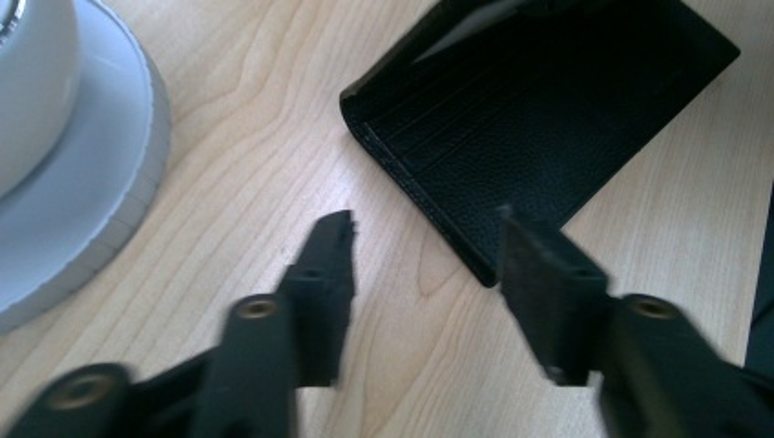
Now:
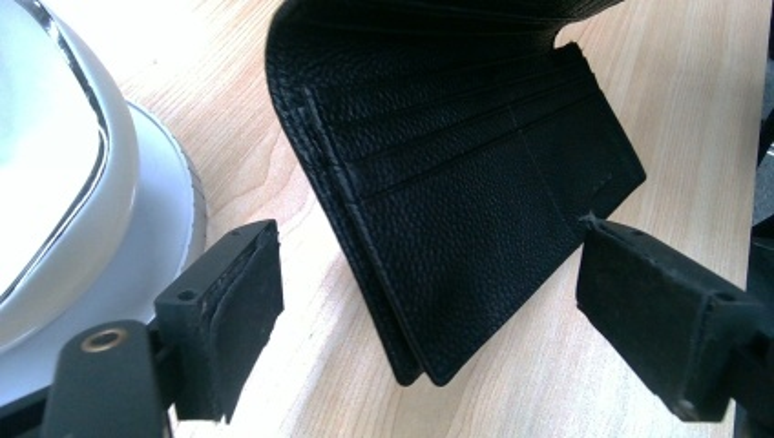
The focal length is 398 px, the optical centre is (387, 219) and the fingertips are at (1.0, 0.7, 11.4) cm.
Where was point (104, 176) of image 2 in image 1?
[18, 30]
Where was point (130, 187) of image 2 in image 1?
[66, 72]
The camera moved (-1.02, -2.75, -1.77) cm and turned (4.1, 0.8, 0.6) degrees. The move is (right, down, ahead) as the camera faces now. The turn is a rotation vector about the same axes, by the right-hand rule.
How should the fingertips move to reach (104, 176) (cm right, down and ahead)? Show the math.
Match in image 1: (18, 30)
Lens distortion: small
With the camera's turn undone = (18, 30) rotated by (-4.1, -0.8, -0.6) degrees = (17, 65)
Disparity in y = 65 - 176 = -111 px
Pixels from centre = 65 - 219 = -154 px
Depth = (focal length * move down - pixels from centre * move ahead) / disparity = (398 * (-2.75) - (-154) * (-1.77)) / (-111) = (-1094.5 - 272.58) / (-111) = -1367.08 / (-111) = 12.3 cm
Right of the camera = (x - centre x) * depth / focal length = (104 - 387) * 12.3 / 398 = -8.7 cm
Down from the camera = (y - centre y) * depth / focal length = (176 - 219) * 12.3 / 398 = -1.3 cm
Offset = (right, down, depth) - fingertips = (-8.7, -1.3, 12.3) - (1.0, 0.7, 11.4) = (-9.7, -2.0, 0.9) cm
Between the fingers? no
